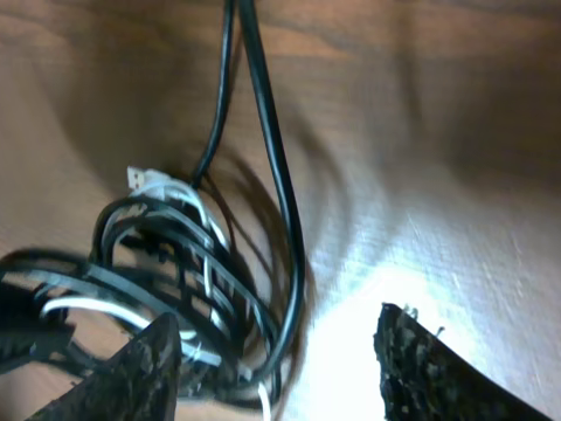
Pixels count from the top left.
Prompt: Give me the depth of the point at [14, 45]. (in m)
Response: Approximately 0.26 metres

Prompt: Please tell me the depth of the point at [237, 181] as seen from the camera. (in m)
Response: Approximately 0.18 metres

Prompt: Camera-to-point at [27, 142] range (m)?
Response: Approximately 0.27 metres

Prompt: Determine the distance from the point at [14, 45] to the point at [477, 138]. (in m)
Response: Approximately 0.30 metres

